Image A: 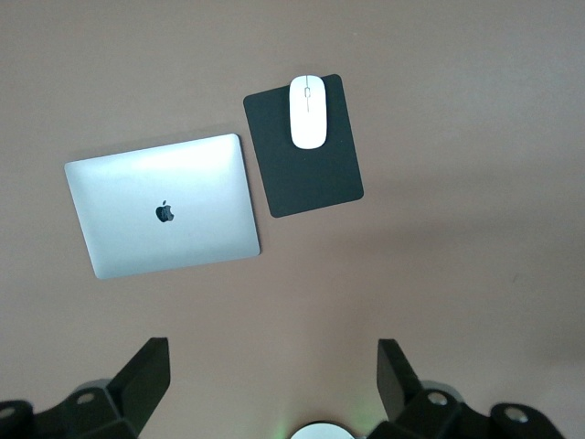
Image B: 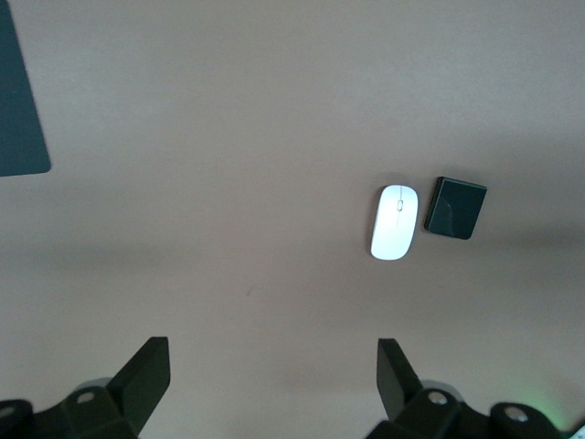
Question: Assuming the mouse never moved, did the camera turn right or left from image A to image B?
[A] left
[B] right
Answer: [A] left

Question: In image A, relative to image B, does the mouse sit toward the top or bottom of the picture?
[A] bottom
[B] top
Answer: [B] top

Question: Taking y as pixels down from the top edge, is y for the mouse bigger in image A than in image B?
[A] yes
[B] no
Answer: [B] no

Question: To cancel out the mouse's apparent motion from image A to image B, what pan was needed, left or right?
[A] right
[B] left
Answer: [A] right

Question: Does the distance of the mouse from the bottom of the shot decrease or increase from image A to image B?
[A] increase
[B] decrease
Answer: [B] decrease

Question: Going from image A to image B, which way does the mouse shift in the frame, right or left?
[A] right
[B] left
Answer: [A] right

